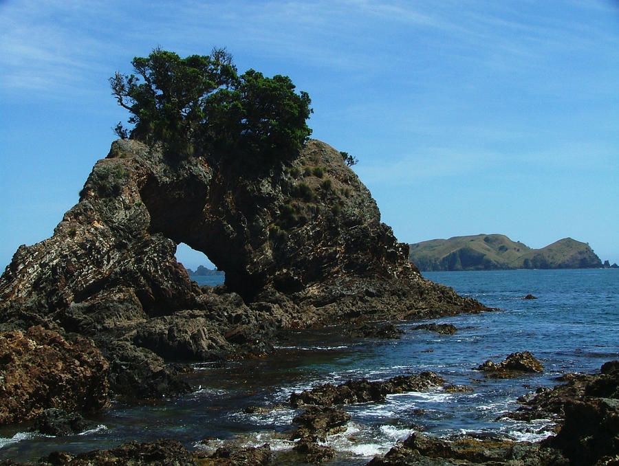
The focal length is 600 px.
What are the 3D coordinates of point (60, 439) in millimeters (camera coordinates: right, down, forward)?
(-7207, 5991, 17391)

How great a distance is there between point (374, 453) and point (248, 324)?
2543cm

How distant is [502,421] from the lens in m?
18.7

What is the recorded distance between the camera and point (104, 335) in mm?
34906

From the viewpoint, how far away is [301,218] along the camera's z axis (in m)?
55.8

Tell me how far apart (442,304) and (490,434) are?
142 feet

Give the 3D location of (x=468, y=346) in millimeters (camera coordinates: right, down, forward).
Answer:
(9835, 7019, 37219)

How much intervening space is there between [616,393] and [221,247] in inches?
1594

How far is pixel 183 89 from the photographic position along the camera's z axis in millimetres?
50906

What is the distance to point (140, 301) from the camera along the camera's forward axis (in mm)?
42281

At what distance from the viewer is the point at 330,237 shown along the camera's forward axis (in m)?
57.7

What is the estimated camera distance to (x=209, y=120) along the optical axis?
2035 inches

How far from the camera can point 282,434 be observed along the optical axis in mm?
17750

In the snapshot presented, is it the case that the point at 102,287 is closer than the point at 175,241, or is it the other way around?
the point at 102,287

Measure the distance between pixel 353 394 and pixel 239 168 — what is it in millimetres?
34085

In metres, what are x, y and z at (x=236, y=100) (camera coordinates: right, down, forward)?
(-6.51, -11.94, 53.81)

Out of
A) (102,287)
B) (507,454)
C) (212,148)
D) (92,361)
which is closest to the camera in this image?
(507,454)

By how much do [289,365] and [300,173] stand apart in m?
32.8

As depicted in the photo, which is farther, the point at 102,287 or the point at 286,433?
the point at 102,287

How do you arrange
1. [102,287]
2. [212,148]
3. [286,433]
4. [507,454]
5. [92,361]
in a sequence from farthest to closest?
1. [212,148]
2. [102,287]
3. [92,361]
4. [286,433]
5. [507,454]

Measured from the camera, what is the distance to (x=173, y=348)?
32.0 metres

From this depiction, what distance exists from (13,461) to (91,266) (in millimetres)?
25087

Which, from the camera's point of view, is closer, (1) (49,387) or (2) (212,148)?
(1) (49,387)
